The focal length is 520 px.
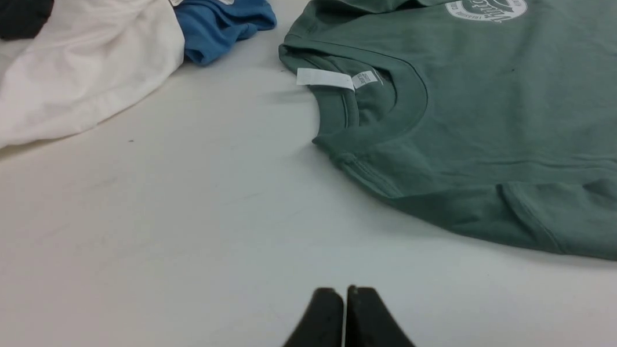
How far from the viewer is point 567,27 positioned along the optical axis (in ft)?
1.515

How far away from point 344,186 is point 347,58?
0.158 metres

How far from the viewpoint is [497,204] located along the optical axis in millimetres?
299

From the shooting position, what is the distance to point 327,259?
0.956 ft

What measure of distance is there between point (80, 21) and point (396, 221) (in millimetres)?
306

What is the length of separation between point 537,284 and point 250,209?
6.77 inches

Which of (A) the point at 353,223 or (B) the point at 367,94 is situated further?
(B) the point at 367,94

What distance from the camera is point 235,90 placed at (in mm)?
449

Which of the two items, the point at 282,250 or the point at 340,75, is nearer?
the point at 282,250

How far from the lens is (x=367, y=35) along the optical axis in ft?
1.580

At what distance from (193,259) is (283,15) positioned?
13.17 inches

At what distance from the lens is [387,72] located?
0.434 metres

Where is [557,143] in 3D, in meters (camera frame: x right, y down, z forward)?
(0.167, -0.020, 0.346)

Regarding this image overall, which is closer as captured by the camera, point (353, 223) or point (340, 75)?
point (353, 223)

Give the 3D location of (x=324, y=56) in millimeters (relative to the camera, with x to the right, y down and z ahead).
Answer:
(14, -102, 464)

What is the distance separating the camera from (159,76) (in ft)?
1.519

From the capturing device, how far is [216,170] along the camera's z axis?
365 millimetres

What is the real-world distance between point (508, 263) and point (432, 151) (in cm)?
10.3

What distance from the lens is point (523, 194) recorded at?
305mm

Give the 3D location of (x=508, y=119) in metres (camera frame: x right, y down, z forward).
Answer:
(0.143, -0.039, 0.371)

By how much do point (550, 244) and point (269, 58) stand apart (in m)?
0.305
